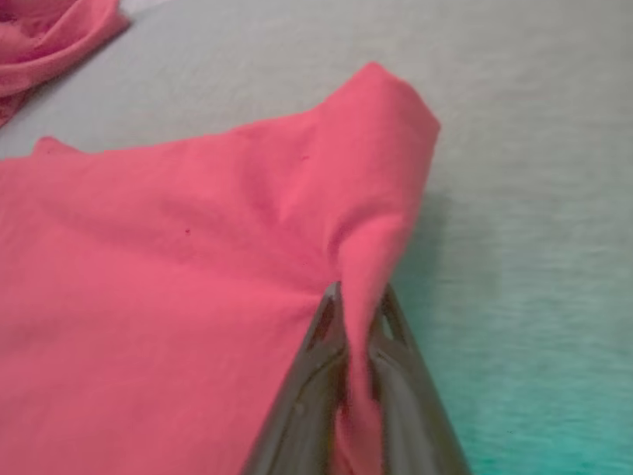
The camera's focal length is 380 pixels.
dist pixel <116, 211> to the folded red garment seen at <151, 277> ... 0.03 metres.
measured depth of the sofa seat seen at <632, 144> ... 0.10 metres.
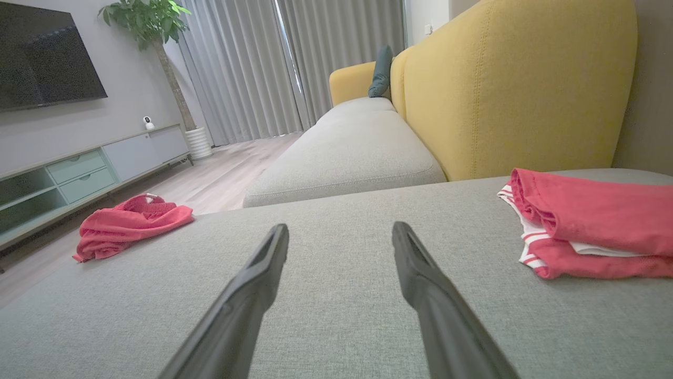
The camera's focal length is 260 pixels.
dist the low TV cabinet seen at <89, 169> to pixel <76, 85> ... 0.85 metres.
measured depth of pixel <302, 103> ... 3.69 metres.
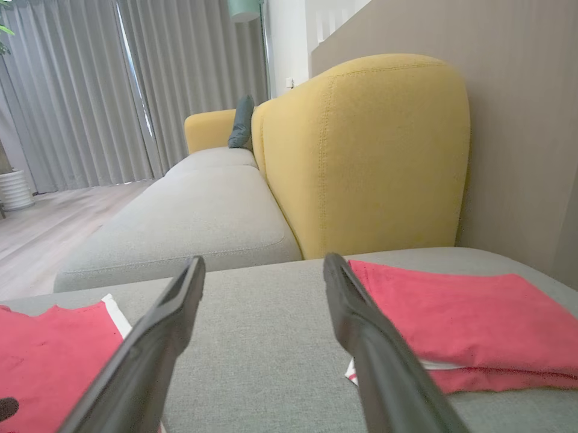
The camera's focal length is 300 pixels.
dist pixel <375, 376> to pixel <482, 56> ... 0.68 metres.
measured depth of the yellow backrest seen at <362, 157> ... 0.55 metres.
